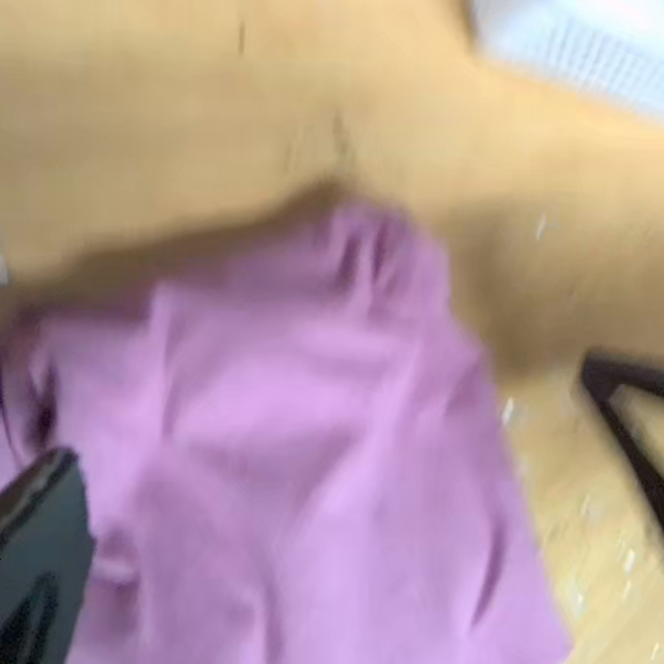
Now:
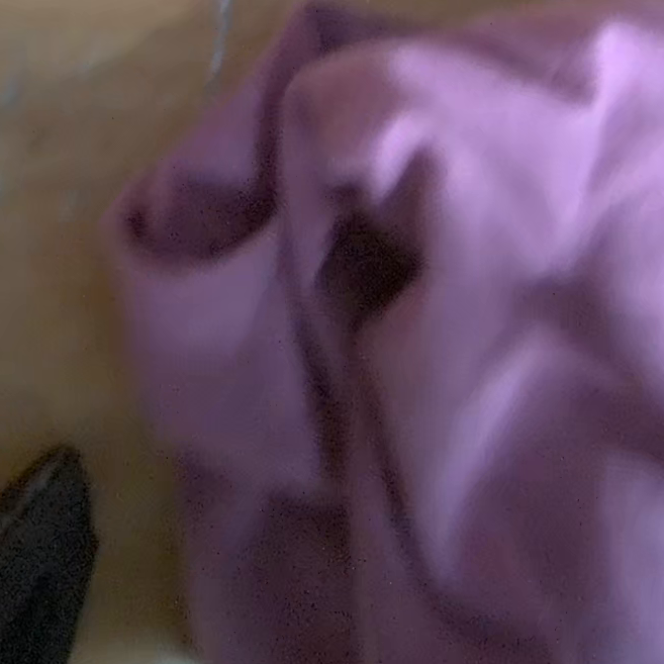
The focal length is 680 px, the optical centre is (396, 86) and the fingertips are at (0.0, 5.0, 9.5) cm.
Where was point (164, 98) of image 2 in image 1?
out of view
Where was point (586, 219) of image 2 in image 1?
[167, 377]
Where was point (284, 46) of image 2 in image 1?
[5, 330]
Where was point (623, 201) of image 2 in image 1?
[180, 366]
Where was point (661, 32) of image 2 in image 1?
[186, 280]
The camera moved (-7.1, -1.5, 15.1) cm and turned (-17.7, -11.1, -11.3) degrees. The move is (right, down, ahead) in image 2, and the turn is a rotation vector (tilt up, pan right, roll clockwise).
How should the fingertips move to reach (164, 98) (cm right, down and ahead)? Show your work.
Match in image 1: out of view, so can't triangulate
Depth by eye ~ 10.9 cm
Right of the camera = (x - centre x) * depth / focal length = (164 - 396) * 10.9 / 680 = -3.7 cm
Down from the camera = (y - centre y) * depth / focal length = (98 - 86) * 10.9 / 680 = 0.2 cm
Offset = (right, down, depth) - fingertips = (-3.7, 0.2, 10.9) - (0.0, 5.0, 9.5) = (-3.7, -4.8, 1.4) cm
If I closed now, would that point be between the fingertips? no
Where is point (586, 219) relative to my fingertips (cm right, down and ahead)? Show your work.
Match in image 1: (167, 377)
Lens distortion: small
Without the rotation = (167, 377) rotated by (17.7, 11.1, 11.3) degrees = (290, 113)
Shift in x = 290 - 586 = -296 px
Pixels from centre = 290 - 396 = -106 px
Depth = (focal length * move right - pixels from centre * move ahead) / shift = (680 * (-7.1) - (-106) * 15.1) / (-296) = (-4828 - (-1600.6)) / (-296) = -3227.4 / (-296) = 10.9 cm
Right of the camera = (x - centre x) * depth / focal length = (586 - 396) * 10.9 / 680 = 3.0 cm
Down from the camera = (y - centre y) * depth / focal length = (219 - 86) * 10.9 / 680 = 2.1 cm
Offset = (right, down, depth) - fingertips = (3.0, 2.1, 10.9) - (0.0, 5.0, 9.5) = (3.0, -2.9, 1.4) cm
If I closed now, would that point be between the fingertips? no
